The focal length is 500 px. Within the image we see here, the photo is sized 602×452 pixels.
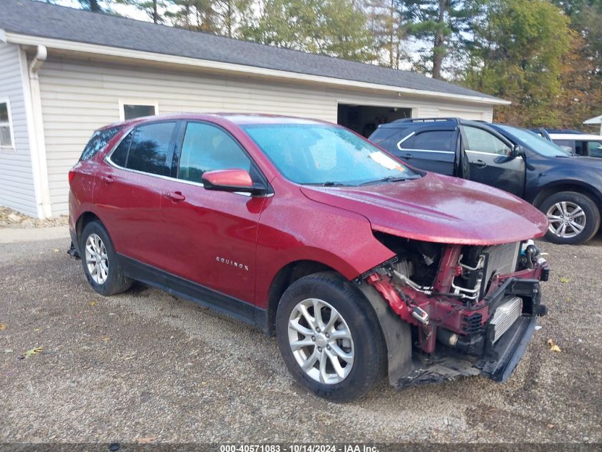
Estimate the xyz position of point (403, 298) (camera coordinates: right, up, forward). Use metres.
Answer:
(0.57, -0.40, 2.78)

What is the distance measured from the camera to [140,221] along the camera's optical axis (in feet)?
14.1

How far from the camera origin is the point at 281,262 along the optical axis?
10.4ft

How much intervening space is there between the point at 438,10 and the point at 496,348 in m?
35.9

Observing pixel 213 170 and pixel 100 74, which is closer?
pixel 213 170

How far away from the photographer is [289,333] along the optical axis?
10.5 feet

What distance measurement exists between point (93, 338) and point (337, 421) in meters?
2.26

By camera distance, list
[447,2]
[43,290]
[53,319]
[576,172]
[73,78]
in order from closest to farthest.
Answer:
[53,319] → [43,290] → [576,172] → [73,78] → [447,2]

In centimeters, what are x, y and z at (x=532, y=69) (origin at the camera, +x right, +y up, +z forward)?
(1530, 1032, 3276)

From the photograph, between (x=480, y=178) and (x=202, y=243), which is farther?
(x=480, y=178)

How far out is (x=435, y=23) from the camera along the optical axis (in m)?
31.9

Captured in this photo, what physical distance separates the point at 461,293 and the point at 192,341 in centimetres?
220

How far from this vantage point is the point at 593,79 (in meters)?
36.6

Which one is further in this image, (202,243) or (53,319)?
(53,319)

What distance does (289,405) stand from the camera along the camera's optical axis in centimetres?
306

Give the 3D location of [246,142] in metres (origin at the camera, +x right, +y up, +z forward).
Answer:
(-0.39, 0.60, 3.57)

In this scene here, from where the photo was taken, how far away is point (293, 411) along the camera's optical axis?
299cm

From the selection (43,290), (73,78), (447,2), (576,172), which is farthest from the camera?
(447,2)

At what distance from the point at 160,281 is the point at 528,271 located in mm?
2899

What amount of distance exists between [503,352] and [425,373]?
503mm

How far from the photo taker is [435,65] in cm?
3329

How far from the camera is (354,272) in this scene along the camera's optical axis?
9.10 feet

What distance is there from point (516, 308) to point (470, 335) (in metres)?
0.64
